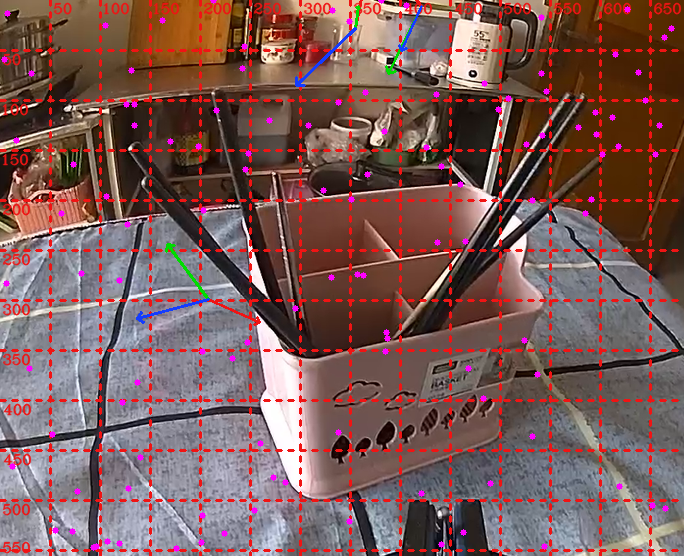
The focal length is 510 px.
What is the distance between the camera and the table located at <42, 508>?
25.9 cm
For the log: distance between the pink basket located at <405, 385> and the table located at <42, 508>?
24.4 cm
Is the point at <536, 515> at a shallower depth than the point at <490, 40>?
Yes
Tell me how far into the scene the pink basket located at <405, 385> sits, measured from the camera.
25.5 cm
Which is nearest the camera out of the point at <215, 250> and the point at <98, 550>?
The point at <215, 250>
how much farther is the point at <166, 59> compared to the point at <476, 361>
111.9 cm
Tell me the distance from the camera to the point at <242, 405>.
33.9 cm
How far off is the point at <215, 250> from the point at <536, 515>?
23.8 cm
